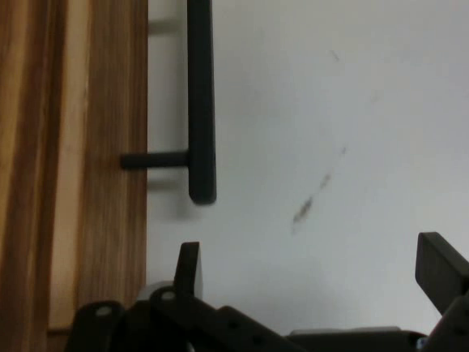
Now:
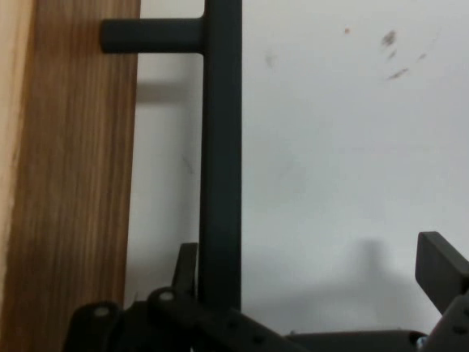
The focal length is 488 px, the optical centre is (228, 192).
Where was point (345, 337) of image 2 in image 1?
on the gripper
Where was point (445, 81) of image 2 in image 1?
out of view
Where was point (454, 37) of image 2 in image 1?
out of view
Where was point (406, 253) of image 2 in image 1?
out of view
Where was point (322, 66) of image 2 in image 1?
out of view
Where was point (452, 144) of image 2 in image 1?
out of view
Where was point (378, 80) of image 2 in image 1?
out of view
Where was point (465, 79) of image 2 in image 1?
out of view
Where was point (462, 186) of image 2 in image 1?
out of view
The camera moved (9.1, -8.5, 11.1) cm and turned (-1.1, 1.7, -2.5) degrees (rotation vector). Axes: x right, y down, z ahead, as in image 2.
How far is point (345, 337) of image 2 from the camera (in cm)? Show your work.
Match in image 1: it moves with the camera, so can't triangulate
Depth ≈ 11.5 cm
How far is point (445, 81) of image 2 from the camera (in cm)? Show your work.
Match in image 1: out of view, so can't triangulate
Depth ≈ 24.2 cm
